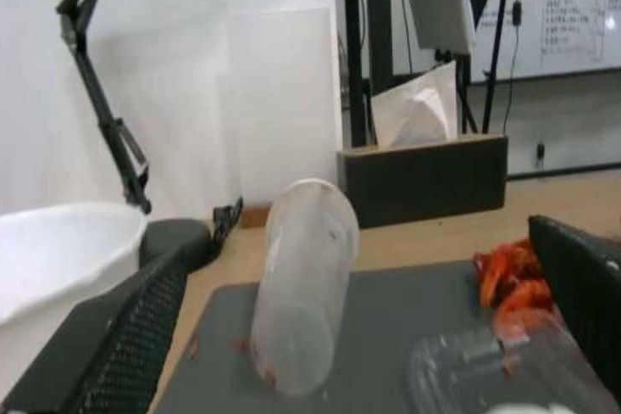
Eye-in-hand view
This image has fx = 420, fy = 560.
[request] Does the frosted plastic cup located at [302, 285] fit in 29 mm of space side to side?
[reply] nope
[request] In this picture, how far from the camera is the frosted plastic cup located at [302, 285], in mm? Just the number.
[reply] 291
